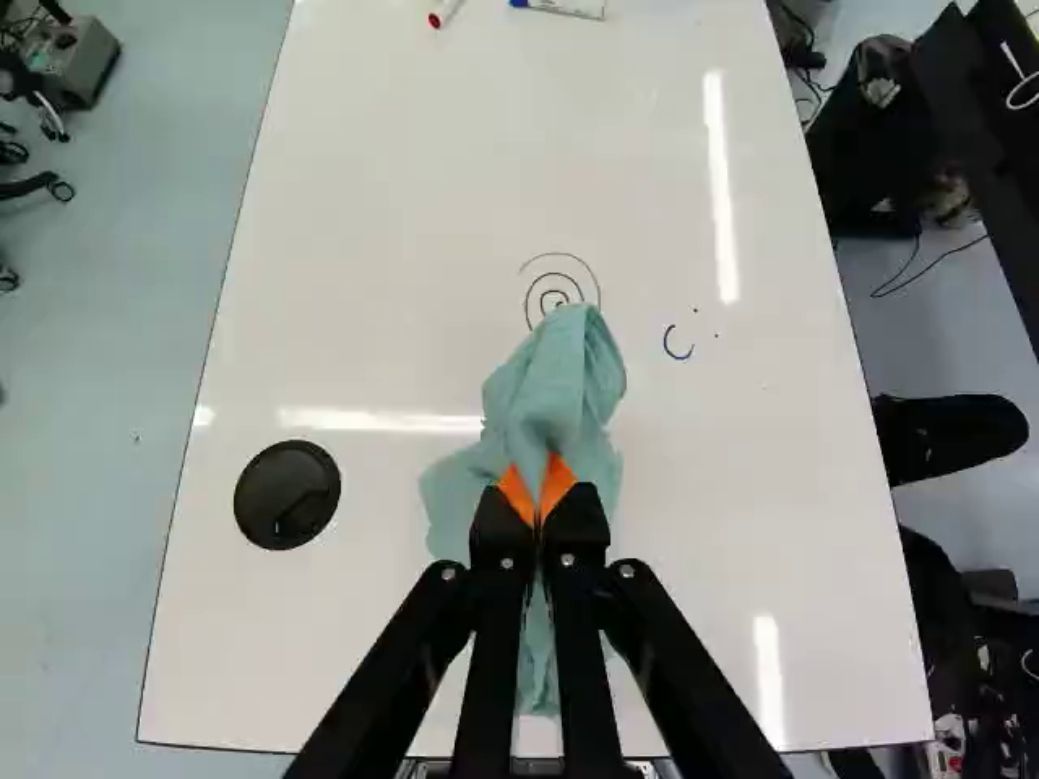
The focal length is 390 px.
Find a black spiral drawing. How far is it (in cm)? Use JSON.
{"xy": [556, 276], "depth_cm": 37.2}
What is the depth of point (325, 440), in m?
0.33
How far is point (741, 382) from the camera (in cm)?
34.5
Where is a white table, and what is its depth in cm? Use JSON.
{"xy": [408, 195], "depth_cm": 39.3}
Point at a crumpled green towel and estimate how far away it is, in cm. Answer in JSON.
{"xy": [560, 382], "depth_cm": 19.7}
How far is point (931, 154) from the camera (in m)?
1.02
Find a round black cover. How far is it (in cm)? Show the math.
Pixel: (288, 495)
Endpoints: (287, 442), (287, 549)
Size in pixels = 549 − 442 = 107 px
Physical size ≈ 8.5 cm
Depth = focal length × physical size ÷ size in pixels = 390 × 8.5 ÷ 107 = 31.0 cm
